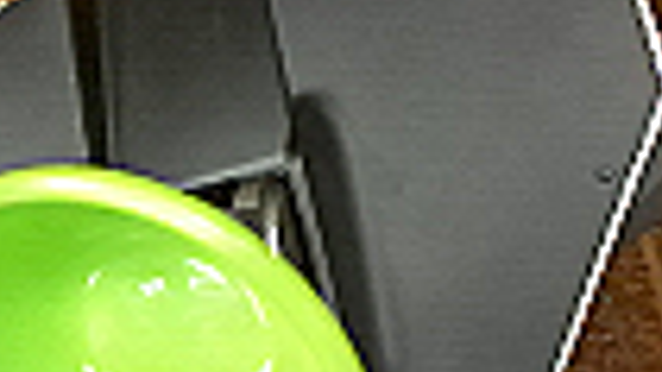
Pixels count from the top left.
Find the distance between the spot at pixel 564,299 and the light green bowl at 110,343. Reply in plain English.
My estimate is 0.294 m.
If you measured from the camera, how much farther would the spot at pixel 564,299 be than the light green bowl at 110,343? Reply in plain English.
Roughly 0.211 m farther from the camera.
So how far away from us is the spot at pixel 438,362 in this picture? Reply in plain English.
0.376 m.
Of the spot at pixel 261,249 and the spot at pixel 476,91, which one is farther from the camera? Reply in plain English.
The spot at pixel 476,91, by depth.
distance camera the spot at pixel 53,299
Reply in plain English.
Its depth is about 0.148 m.
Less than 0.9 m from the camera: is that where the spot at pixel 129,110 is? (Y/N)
Y
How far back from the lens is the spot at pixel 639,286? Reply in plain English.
Depth: 0.639 m.
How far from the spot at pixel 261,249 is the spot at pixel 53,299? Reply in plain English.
Somewhere around 0.073 m.
